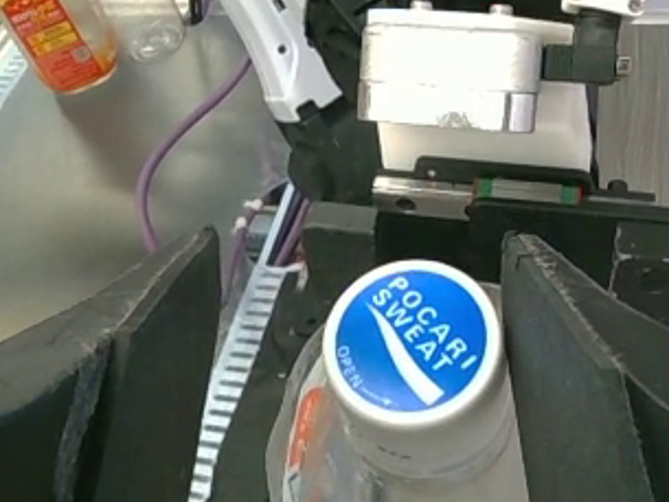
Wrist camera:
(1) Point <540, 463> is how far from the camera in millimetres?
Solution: 116 millimetres
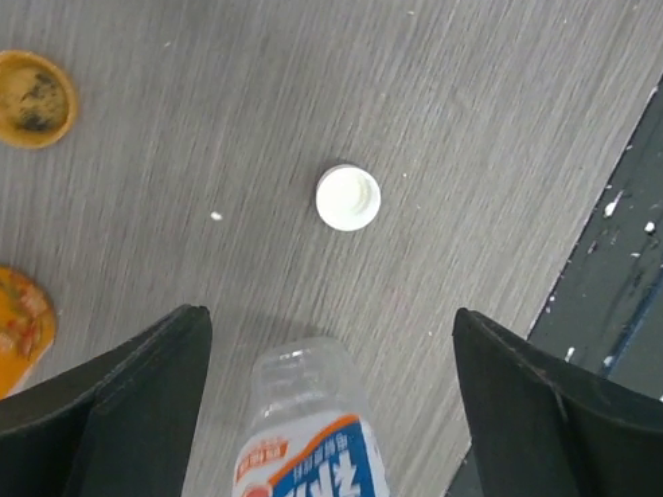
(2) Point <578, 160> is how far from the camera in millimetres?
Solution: 274 millimetres
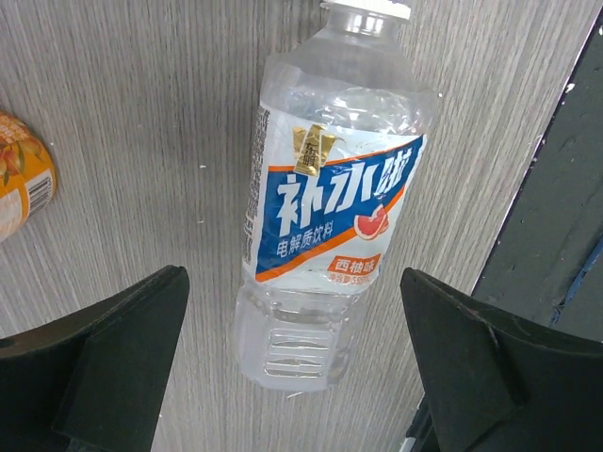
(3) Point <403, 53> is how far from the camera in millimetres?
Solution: 167 millimetres
